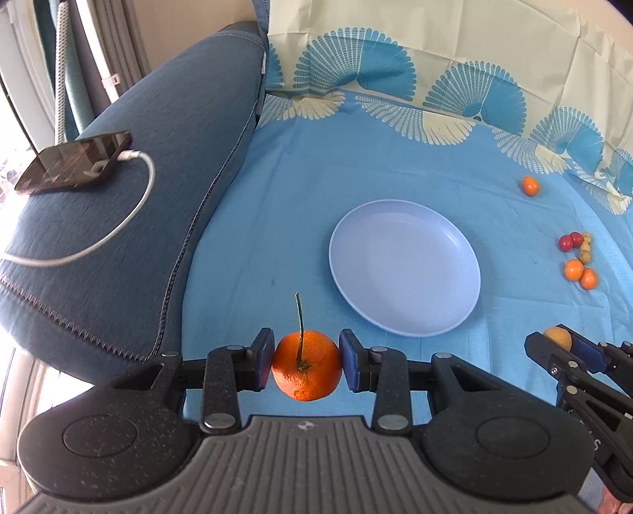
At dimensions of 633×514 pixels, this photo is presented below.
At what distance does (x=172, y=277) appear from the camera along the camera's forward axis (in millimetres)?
299

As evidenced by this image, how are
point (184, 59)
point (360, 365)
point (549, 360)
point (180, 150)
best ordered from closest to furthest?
point (360, 365) < point (549, 360) < point (180, 150) < point (184, 59)

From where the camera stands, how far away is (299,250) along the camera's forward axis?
36.4cm

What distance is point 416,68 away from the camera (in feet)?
1.569

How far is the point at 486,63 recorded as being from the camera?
433 millimetres

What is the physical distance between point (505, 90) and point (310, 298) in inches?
24.72

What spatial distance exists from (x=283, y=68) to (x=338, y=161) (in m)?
0.259

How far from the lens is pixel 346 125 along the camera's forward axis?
51.4cm

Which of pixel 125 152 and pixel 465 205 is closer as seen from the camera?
pixel 125 152

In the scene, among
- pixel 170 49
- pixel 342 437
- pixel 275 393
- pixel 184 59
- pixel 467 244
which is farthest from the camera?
pixel 170 49

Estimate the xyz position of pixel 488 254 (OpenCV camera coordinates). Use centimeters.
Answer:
(26.1, -1.6, 37.3)

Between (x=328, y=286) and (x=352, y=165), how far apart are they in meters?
0.226

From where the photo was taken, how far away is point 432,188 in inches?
17.24

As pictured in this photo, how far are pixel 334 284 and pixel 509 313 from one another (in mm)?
240

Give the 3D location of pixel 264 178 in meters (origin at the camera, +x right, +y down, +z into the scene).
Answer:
(-0.066, -0.130, 0.424)

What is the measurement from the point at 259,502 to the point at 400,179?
0.470m

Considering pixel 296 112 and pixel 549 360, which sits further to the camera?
pixel 296 112

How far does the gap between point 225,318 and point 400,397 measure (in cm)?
26.4

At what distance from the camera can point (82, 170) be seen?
0.207m

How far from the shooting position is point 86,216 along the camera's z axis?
0.666 feet

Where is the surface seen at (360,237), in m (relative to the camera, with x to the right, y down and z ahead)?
(0.065, -0.035, 0.369)

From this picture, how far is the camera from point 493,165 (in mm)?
479

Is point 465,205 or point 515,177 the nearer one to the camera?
point 465,205
